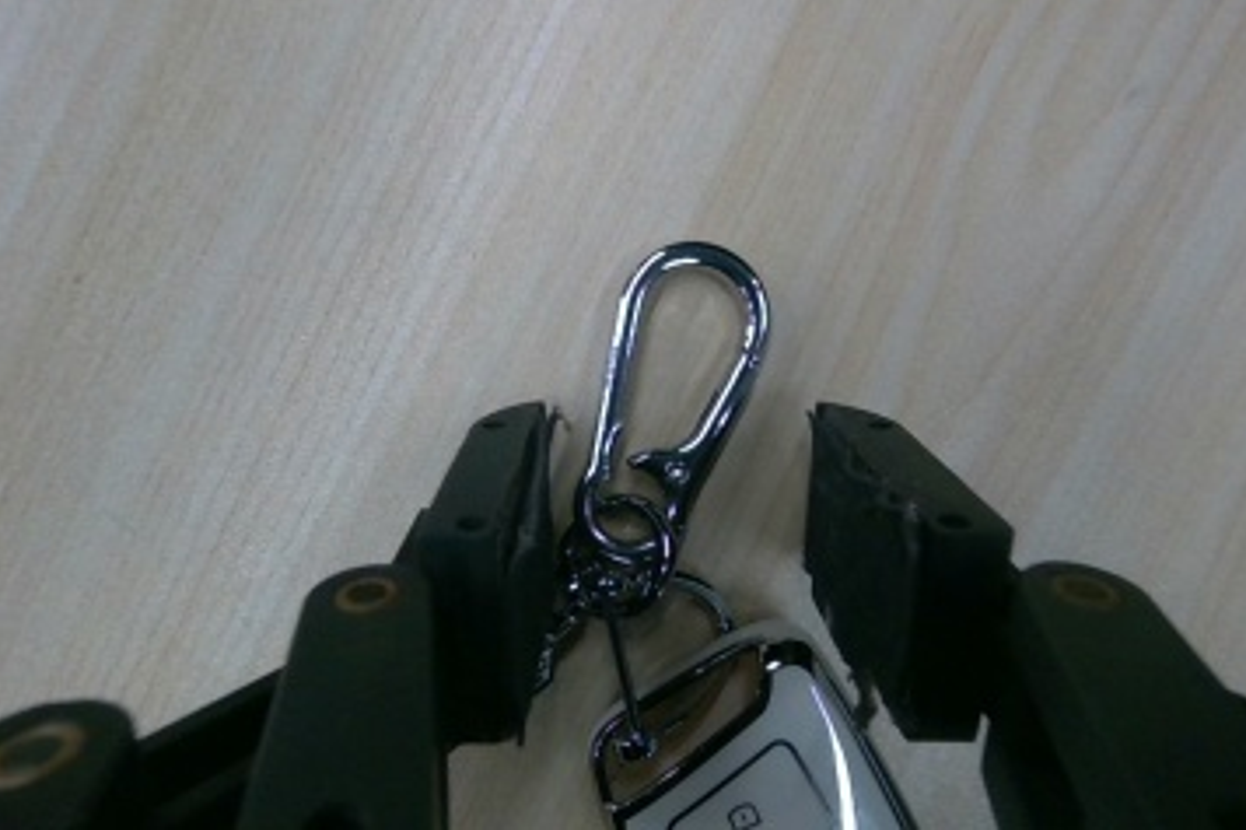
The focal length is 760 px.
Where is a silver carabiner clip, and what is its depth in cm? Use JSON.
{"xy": [642, 558], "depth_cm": 10.8}
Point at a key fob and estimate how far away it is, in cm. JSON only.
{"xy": [764, 761], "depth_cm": 9.8}
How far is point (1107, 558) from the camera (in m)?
0.114
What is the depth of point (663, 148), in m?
0.110
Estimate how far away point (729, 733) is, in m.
0.099
